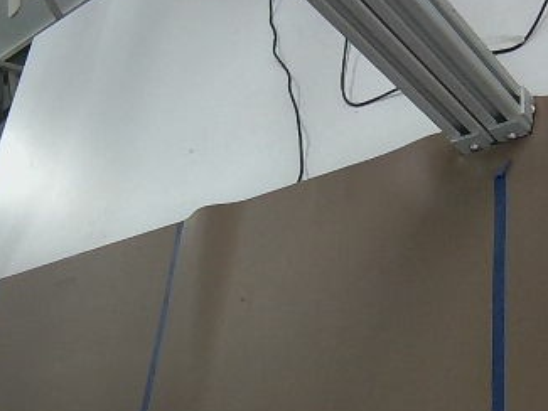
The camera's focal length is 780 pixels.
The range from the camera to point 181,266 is 0.85 m.
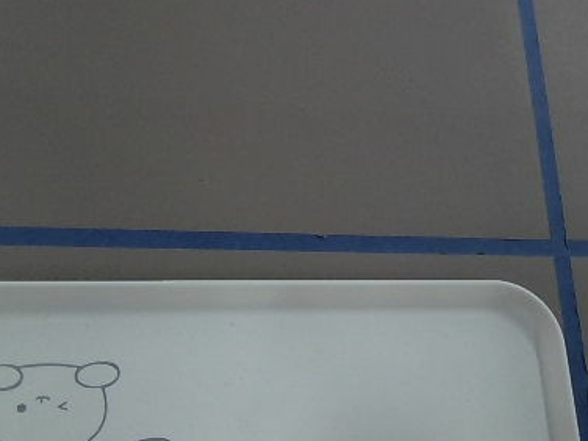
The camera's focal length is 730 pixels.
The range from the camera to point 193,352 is 0.35 m.
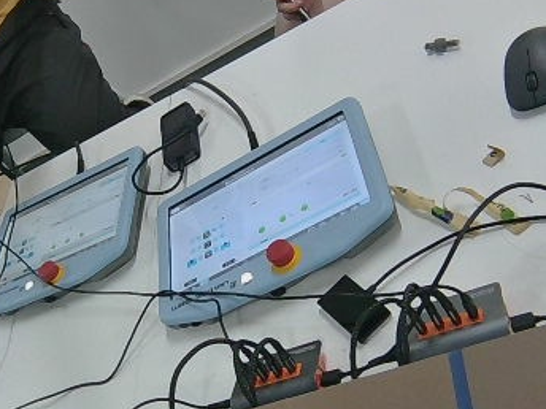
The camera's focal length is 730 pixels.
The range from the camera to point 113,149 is 1.19 m.
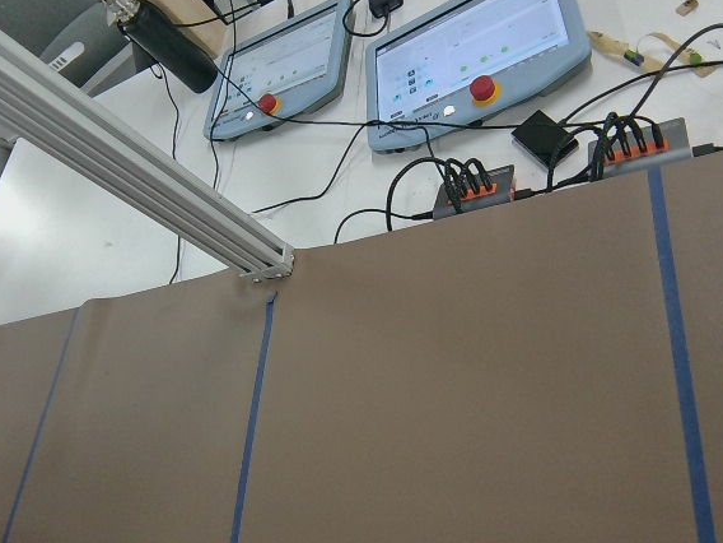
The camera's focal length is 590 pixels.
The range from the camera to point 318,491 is 0.53 m.
